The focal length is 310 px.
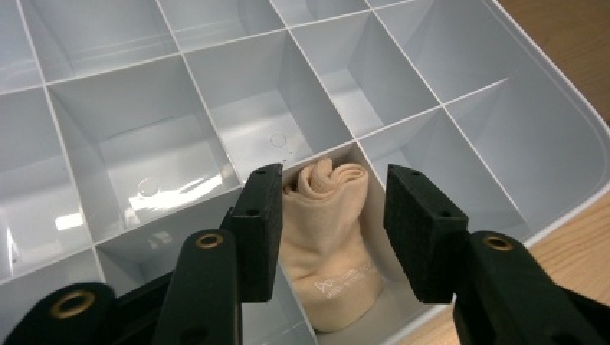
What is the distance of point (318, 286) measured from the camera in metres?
0.146

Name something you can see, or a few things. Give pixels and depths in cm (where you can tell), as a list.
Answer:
- rolled beige cloth [328, 245]: 14.6 cm
- box [216, 122]

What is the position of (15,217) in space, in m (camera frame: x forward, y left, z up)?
(0.166, 0.155, -0.024)

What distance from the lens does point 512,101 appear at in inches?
7.90

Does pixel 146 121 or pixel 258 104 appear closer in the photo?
pixel 146 121

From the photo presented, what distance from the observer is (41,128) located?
160mm

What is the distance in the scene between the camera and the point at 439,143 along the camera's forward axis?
19.1 centimetres

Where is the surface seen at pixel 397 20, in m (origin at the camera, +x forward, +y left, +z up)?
(0.225, -0.067, 0.110)

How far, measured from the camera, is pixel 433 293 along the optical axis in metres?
0.076

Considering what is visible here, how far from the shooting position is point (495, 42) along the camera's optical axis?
0.197m

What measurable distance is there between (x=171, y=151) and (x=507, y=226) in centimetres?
19.9

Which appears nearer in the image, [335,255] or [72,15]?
[335,255]

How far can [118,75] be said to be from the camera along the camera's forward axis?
153 mm

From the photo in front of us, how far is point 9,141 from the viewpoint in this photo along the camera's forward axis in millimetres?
158

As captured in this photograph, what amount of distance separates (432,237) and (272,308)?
0.126m

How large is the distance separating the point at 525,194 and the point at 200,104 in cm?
20.5

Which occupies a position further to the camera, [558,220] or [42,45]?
[42,45]

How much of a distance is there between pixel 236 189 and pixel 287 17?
0.183m
